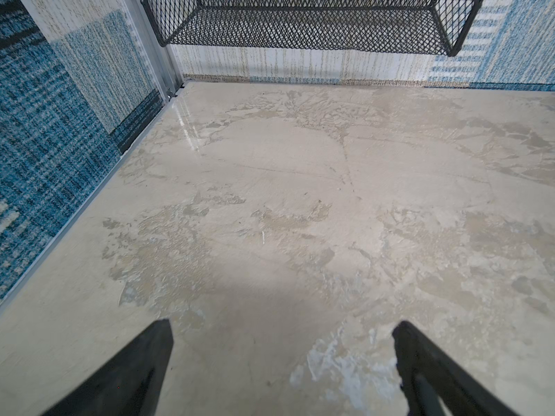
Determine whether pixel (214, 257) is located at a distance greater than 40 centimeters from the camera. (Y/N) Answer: N
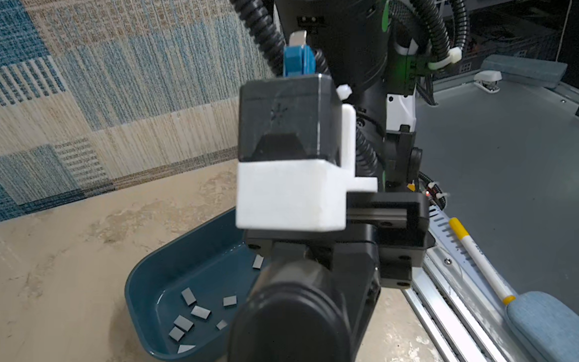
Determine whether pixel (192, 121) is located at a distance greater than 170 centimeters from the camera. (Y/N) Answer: N
